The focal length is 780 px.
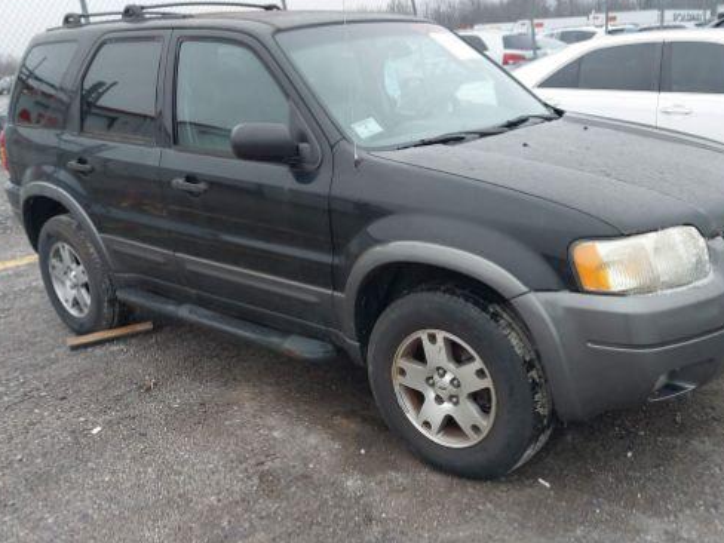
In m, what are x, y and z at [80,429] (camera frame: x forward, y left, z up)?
(3.81, 1.36, -0.76)

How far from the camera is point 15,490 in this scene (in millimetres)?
3338

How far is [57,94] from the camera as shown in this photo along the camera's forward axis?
4.63 metres

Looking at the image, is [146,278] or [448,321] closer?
[448,321]

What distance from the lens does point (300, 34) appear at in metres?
3.63

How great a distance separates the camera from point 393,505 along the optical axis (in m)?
3.00

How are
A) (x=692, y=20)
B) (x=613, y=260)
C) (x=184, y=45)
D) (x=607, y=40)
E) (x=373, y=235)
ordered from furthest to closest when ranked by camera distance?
(x=692, y=20), (x=607, y=40), (x=184, y=45), (x=373, y=235), (x=613, y=260)

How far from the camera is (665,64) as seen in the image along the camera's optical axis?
21.0 feet

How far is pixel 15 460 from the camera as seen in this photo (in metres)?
3.58

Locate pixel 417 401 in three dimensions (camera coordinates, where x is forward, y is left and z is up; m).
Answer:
(3.23, -0.23, -0.54)

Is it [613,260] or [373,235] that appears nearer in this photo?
[613,260]

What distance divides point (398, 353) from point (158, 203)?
159 cm

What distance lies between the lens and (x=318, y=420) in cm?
370

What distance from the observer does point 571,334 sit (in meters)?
2.63

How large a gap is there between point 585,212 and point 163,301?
2490mm

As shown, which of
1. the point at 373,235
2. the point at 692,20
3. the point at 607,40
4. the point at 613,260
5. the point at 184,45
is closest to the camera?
the point at 613,260

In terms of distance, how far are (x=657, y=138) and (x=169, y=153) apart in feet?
7.67

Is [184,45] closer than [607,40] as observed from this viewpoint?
Yes

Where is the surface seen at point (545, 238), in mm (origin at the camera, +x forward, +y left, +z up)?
(2662, -629, 114)

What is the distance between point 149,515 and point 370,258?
4.36 ft

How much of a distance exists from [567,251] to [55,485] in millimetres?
2333

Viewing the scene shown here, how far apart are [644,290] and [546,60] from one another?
16.3 feet

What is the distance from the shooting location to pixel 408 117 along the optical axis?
3.55 m
